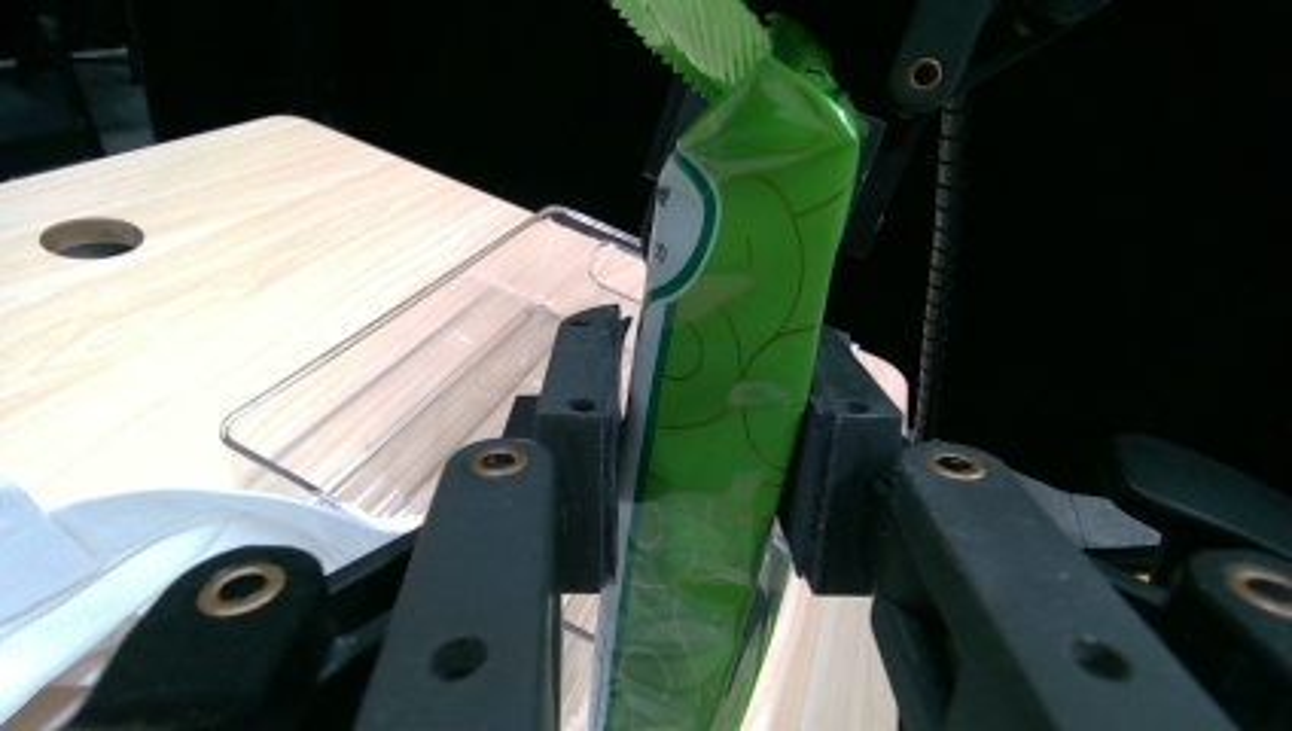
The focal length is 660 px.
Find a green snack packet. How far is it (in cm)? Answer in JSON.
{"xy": [760, 172], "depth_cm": 7.6}
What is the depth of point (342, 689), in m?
0.061
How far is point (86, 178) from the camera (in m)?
0.443
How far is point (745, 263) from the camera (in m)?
0.080
